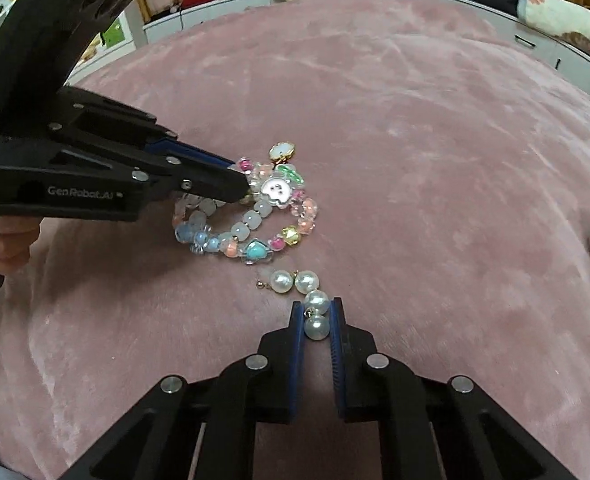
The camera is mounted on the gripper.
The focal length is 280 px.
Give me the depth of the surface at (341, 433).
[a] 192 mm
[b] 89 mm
[b]
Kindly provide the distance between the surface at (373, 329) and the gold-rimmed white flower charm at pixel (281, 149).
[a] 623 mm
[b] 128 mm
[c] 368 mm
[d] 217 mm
[b]
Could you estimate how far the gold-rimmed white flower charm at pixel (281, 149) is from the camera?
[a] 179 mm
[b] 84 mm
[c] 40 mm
[a]
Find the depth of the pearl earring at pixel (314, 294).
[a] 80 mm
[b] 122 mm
[b]
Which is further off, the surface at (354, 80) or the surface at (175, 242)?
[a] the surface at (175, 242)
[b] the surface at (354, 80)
[b]
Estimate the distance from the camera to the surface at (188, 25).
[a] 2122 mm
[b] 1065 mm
[b]
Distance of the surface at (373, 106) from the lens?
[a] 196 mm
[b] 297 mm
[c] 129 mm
[a]
